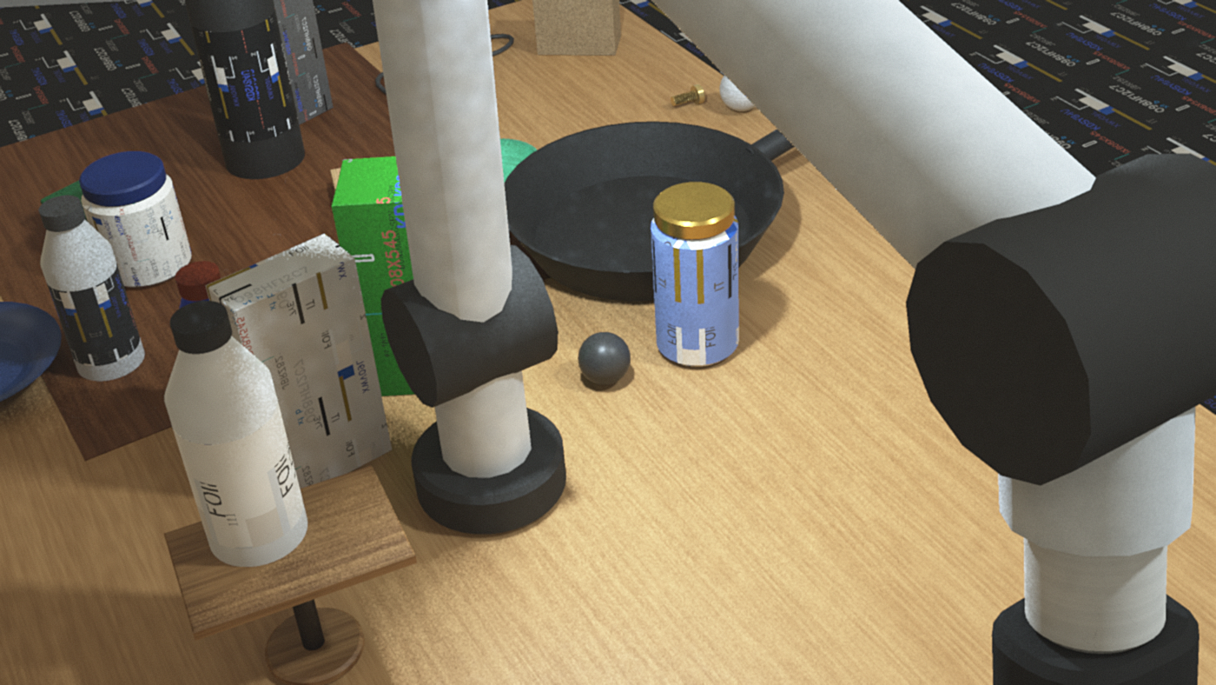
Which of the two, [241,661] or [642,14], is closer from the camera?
[241,661]

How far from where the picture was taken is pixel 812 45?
0.501m

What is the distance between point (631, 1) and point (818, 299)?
7.936 feet

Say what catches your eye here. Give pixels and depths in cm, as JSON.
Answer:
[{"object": "ball", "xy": [604, 358], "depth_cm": 109.0}]

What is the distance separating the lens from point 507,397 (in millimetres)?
960

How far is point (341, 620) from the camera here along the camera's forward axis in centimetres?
93.2

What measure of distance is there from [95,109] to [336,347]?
2447mm

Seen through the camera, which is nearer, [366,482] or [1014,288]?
[1014,288]

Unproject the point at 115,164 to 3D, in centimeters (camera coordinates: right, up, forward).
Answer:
(-41.0, 14.8, 123.0)

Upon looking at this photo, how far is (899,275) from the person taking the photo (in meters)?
1.207

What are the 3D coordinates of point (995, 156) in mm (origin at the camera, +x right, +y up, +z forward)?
(122, 59, 465)

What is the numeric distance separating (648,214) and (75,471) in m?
0.519

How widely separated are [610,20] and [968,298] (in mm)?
1128

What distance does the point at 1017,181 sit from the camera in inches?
18.10

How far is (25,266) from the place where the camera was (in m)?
1.292

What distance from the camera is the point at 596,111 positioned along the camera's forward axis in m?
1.457

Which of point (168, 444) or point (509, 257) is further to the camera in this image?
point (168, 444)

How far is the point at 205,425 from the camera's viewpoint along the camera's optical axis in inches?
31.01
